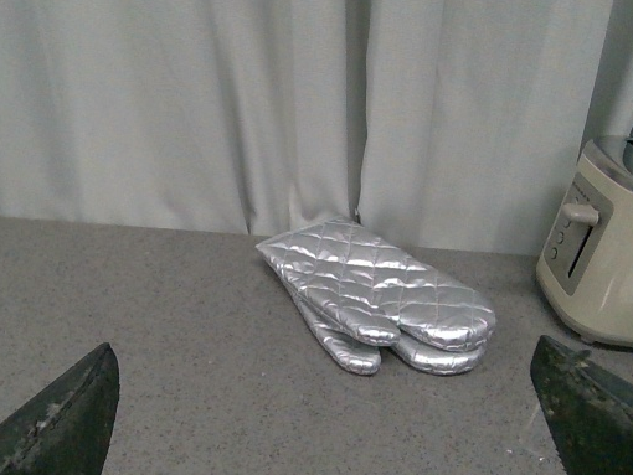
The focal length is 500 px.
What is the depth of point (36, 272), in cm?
61.6
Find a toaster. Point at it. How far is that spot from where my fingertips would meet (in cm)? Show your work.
Where the fingertips would meet: pixel (322, 354), depth ≈ 10.2 cm
Toaster: pixel (605, 256), depth ≈ 48.4 cm
Forward = object depth − fingertip depth = 48.4 − 10.2 = 38.2 cm
Right of the fingertips ≈ 31.7 cm
Down from the fingertips ≈ -2.7 cm
Distance = √(forward² + right² + down²) = √(38.2² + 31.7² + (-2.7)²) = 49.7 cm
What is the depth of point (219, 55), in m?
0.589
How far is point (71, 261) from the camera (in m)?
0.639
